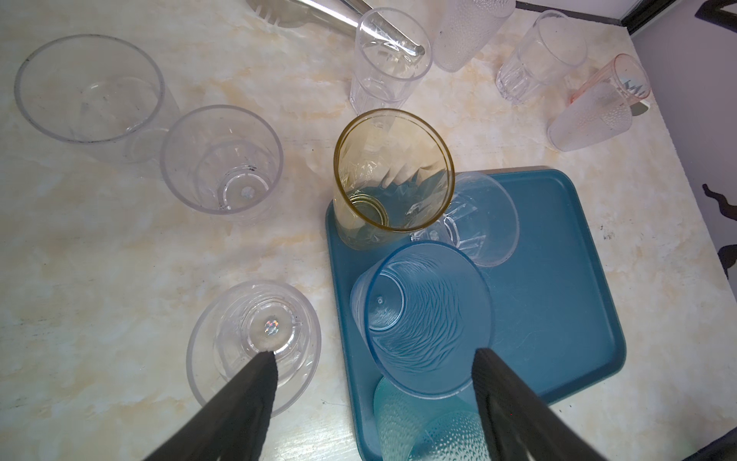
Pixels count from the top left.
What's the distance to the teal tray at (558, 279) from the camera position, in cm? ~35.2 centimeters
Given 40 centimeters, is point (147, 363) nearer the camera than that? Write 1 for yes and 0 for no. 1
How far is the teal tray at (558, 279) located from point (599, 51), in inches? ~17.9 inches
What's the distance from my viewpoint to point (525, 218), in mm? ~359 millimeters
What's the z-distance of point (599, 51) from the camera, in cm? ~50.3 centimeters
